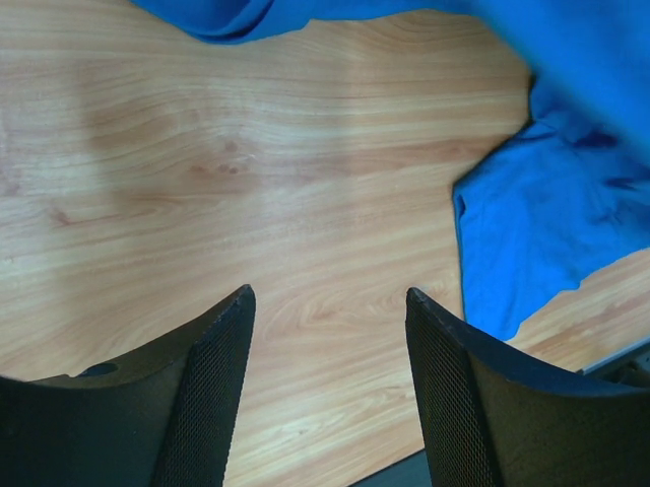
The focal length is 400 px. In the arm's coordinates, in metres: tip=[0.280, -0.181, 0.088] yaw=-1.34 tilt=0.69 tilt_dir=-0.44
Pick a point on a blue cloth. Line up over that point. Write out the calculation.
Blue cloth: pixel (554, 207)
Spot straight below the gripper: (265, 242)
Offset right in the picture ≈ 0.236 m
Offset up in the picture ≈ -0.005 m (measured parallel to the ground, though from here the point appears above the landing spot)
Picture right, in the arm's axes = (cos(yaw), sin(yaw)) = (cos(-1.34), sin(-1.34)) = (0.229, -0.973)
Picture up, in the arm's axes = (-sin(yaw), cos(yaw)) = (0.973, 0.229)
Move = offset right × picture right + offset up × picture up = 0.236 × (0.229, -0.973) + (-0.005) × (0.973, 0.229) = (0.049, -0.231) m
New position = tip + move = (0.280, -0.181) + (0.049, -0.231) = (0.329, -0.412) m
Length of the move = √(0.049² + (-0.231)²) = 0.236 m
Lined up before moving (within 0.02 m)? 0.236 ≥ 0.02, so no
